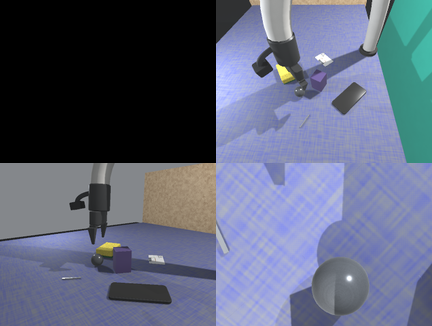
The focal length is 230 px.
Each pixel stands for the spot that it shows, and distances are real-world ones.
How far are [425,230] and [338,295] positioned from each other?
88mm

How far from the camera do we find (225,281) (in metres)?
0.209

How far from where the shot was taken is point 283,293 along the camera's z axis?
204mm

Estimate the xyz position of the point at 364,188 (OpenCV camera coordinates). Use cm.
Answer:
(3.1, -4.3, 17.9)

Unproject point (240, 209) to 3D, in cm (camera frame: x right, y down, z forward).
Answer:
(-6.7, -2.8, 19.5)

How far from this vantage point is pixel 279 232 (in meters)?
0.194

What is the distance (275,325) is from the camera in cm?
21.1

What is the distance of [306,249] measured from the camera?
0.194 meters

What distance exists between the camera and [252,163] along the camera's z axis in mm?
187

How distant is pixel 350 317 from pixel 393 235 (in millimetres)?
79

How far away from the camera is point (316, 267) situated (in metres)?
0.196

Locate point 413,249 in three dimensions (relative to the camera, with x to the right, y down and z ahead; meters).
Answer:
(0.072, 0.004, 0.182)

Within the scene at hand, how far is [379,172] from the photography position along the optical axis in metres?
0.175

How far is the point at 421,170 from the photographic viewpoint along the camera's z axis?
171 mm
